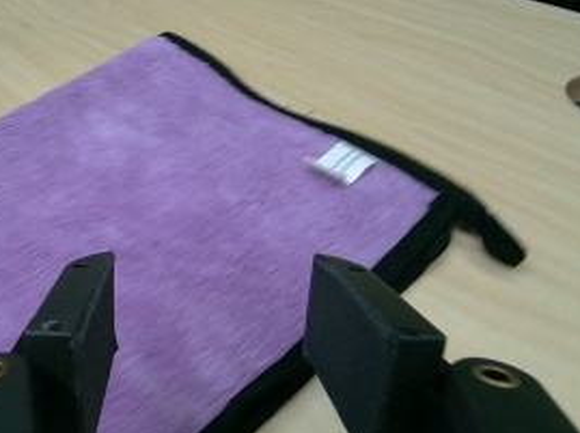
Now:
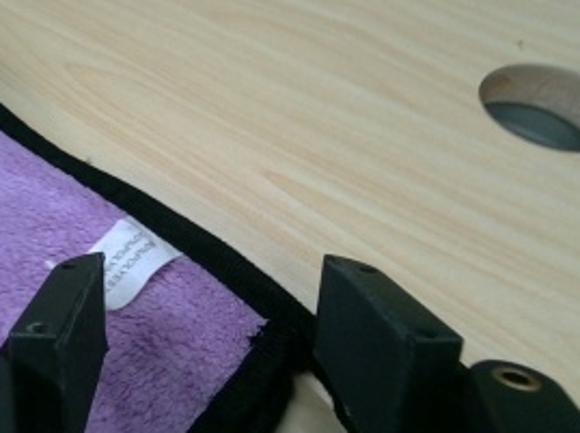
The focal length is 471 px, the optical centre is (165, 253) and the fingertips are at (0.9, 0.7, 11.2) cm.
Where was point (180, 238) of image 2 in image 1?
[380, 151]
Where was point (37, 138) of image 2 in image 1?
[270, 101]
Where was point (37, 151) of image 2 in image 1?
[275, 107]
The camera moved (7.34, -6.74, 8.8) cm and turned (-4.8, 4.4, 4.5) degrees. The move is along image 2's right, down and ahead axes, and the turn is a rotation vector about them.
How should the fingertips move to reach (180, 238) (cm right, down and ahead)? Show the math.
Same point in image 1: (380, 151)
Lens distortion: small
Corrected for the turn = (380, 151) rotated by (4.8, -4.4, -4.5) degrees = (332, 98)
Disparity in x = 332 − 180 = 152 px
Pixels from centre = 332 − 165 = 167 px
Depth = (focal length × move right − pixels from centre × move ahead) / disparity = (471 × 7.34 − 167 × 8.8) / 152 = (3457.14 − 1469.6) / 152 = 1987.54 / 152 = 13.1 cm
Right of the camera = (x − centre x) × depth / focal length = (180 − 165) × 13.1 / 471 = 0.4 cm
Down from the camera = (y − centre y) × depth / focal length = (238 − 253) × 13.1 / 471 = -0.4 cm
Offset = (right, down, depth) − fingertips = (0.4, -0.4, 13.1) − (0.9, 0.7, 11.2) = (-0.5, -1.1, 1.9) cm
Between the fingers? no
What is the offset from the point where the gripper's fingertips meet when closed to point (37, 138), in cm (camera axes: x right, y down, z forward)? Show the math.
Same point in image 1: (270, 101)
Lens distortion: small
Corrected for the turn = (270, 101) rotated by (4.8, -4.4, -4.5) degrees = (221, 52)
Disparity in x = 221 − 37 = 184 px
Pixels from centre = 221 − 165 = 56 px
Depth = (focal length × move right − pixels from centre × move ahead) / disparity = (471 × 7.34 − 56 × 8.8) / 184 = (3457.14 − 492.8) / 184 = 2964.34 / 184 = 16.1 cm
Right of the camera = (x − centre x) × depth / focal length = (37 − 165) × 16.1 / 471 = -4.4 cm
Down from the camera = (y − centre y) × depth / focal length = (138 − 253) × 16.1 / 471 = -3.9 cm
Offset = (right, down, depth) − fingertips = (-4.4, -3.9, 16.1) − (0.9, 0.7, 11.2) = (-5.3, -4.6, 4.9) cm
Between the fingers? no
